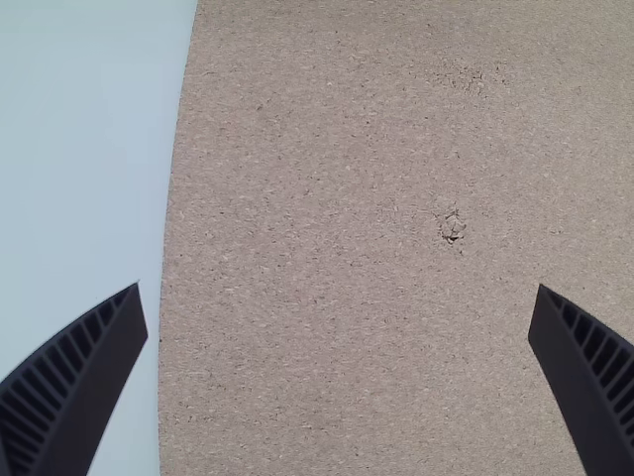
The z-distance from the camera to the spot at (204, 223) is 0.221 m.
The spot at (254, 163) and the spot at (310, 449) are 0.122 m apart.
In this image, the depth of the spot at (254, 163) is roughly 0.225 m.
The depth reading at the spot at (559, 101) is 0.242 m.
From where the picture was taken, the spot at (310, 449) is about 0.215 m away.
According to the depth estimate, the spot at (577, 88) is 0.245 m from the camera.
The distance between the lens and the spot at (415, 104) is 0.234 m.
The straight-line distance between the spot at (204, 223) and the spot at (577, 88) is 0.192 m.
